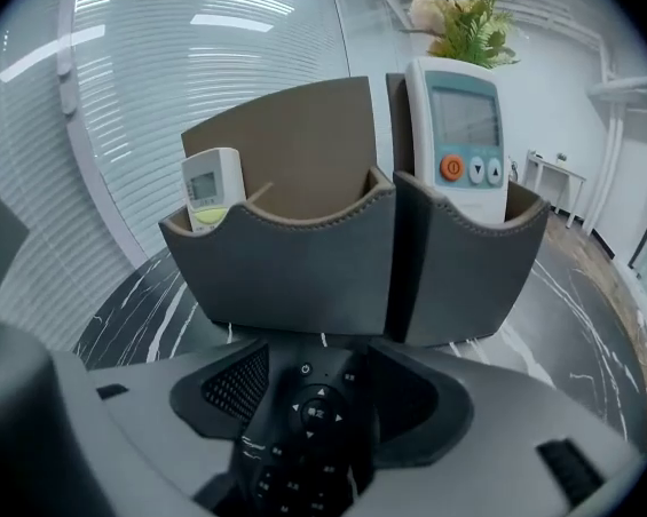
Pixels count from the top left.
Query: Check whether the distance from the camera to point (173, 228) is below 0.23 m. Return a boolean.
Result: True
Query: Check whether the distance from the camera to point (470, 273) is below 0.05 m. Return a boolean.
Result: False
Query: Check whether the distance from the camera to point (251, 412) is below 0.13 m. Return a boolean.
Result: True
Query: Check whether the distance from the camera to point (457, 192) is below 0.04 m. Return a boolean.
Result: False
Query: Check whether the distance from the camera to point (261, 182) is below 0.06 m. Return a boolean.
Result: False
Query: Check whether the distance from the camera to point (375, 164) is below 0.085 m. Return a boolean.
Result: False
